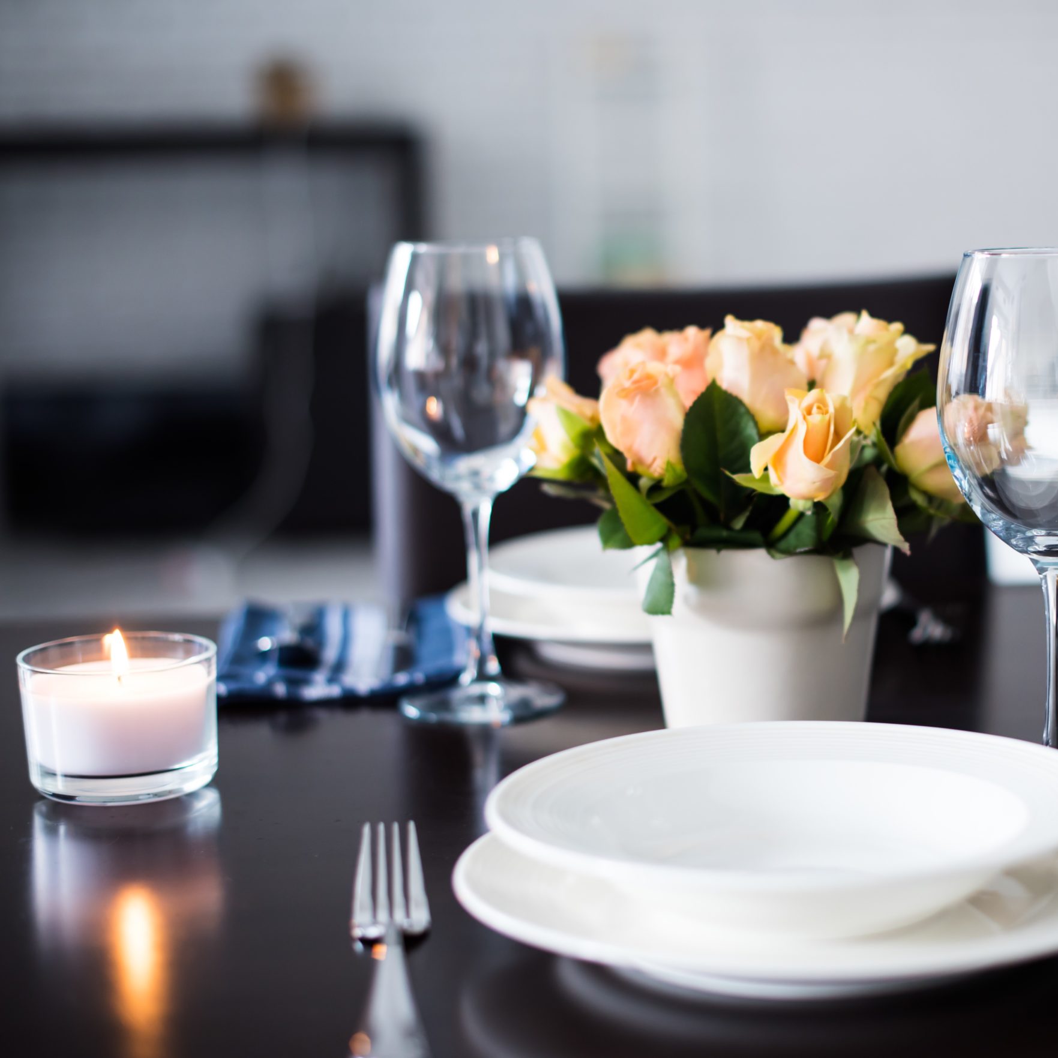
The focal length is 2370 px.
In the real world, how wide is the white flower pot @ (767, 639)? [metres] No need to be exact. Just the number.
0.11
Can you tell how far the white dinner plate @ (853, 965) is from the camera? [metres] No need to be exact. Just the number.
0.83
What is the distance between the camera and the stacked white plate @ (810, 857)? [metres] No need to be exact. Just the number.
0.96
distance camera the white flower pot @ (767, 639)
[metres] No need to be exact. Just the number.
1.16
